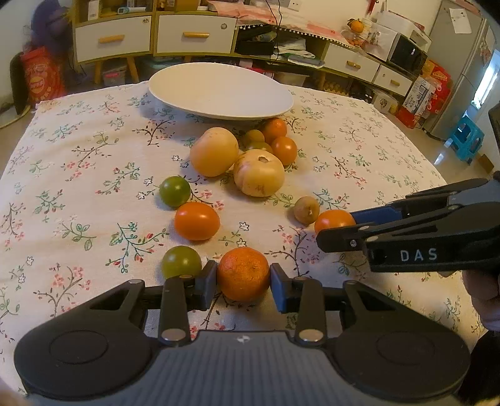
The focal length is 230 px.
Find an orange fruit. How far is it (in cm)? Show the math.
Pixel: (243, 275)
Edge pixels: (243, 247), (243, 301)
Apparent size = 301 - 247 = 54 px
Actual size ≈ 3.5 cm
Depth = focal length * actual size / apparent size = 230 * 3.5 / 54 = 14.9 cm
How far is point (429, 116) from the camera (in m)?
1.482
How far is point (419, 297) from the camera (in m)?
0.184
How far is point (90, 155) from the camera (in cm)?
22.0
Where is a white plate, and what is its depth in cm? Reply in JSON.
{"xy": [214, 91], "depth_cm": 34.6}
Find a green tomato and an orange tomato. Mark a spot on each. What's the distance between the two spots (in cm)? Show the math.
Green tomato: at (174, 189), depth ≈ 19.3 cm
Orange tomato: at (197, 221), depth ≈ 17.5 cm
Difference across the image ≈ 3.6 cm
Depth difference = 19.3 - 17.5 = 1.8 cm
Straight-line distance = sqrt(difference across the image^2 + depth difference^2) = sqrt(3.6^2 + 1.8^2) = 4.0 cm
